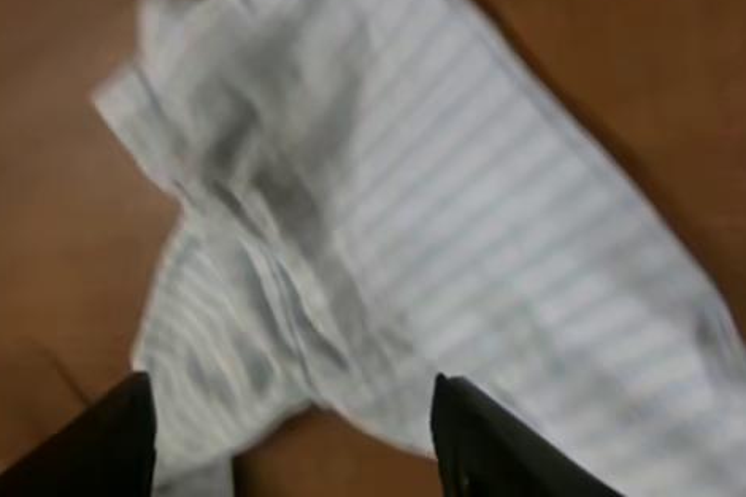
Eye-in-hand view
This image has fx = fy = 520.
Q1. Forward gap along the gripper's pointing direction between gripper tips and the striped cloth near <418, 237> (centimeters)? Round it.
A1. 8 cm more.

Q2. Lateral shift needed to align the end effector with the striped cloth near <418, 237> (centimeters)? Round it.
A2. That's 4 cm right.

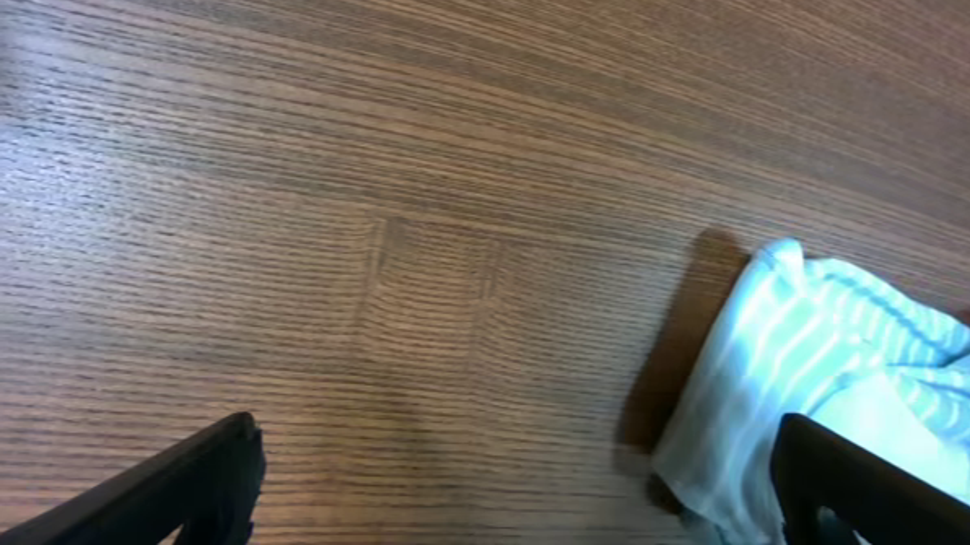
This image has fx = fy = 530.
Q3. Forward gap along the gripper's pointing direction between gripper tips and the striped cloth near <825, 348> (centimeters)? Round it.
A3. 8 cm more.

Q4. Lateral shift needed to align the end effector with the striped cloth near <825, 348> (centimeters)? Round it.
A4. That's 11 cm right.

